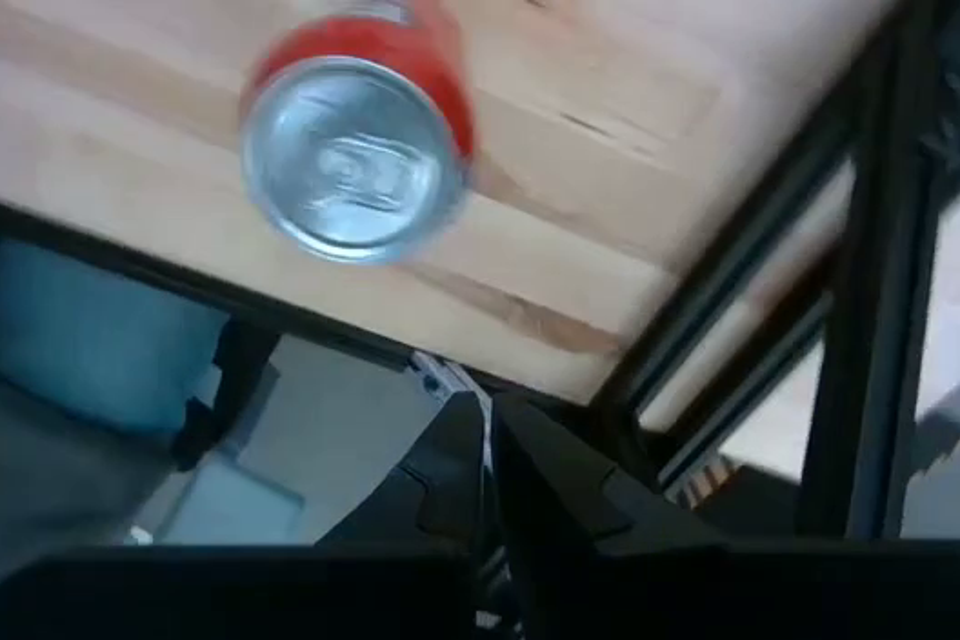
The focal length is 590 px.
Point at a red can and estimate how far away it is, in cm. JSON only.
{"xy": [360, 126], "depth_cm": 14.5}
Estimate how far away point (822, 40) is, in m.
0.230
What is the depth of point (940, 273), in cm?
28.0
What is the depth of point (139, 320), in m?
0.387
